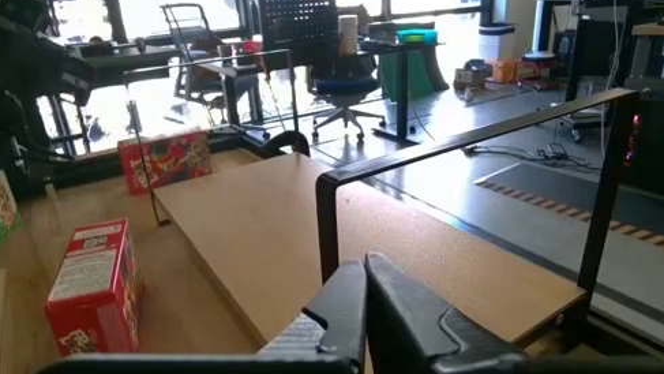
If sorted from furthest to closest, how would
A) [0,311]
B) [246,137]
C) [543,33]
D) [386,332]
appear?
[543,33] > [246,137] > [0,311] > [386,332]

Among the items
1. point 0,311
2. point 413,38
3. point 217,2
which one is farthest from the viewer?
point 217,2

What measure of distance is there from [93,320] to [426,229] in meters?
0.269

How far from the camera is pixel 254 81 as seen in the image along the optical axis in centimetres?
276.5

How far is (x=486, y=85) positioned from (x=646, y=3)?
2154mm

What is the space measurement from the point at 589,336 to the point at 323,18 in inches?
98.81

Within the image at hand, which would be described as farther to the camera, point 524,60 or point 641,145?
point 524,60

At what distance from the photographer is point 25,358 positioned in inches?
12.98

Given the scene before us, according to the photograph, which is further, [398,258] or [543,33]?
[543,33]

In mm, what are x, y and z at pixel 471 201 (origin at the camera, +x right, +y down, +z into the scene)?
(711, 74, 2266)

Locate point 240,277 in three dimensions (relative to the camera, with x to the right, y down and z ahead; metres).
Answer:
(-0.072, 0.071, 0.343)

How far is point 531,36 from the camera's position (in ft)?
17.231

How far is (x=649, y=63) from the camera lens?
2.929 meters

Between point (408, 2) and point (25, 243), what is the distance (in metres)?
4.910

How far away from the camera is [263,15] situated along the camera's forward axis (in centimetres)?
238.2

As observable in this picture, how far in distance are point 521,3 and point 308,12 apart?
3.672 m

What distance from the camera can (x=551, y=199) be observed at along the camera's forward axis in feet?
7.188

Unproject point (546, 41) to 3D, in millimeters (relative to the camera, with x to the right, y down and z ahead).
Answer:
(2416, -1639, 5027)

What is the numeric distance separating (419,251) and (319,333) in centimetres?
30.7

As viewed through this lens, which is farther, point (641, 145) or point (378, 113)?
point (378, 113)

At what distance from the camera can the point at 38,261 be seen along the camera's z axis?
464mm

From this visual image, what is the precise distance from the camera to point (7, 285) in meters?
0.422

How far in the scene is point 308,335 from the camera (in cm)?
6.4
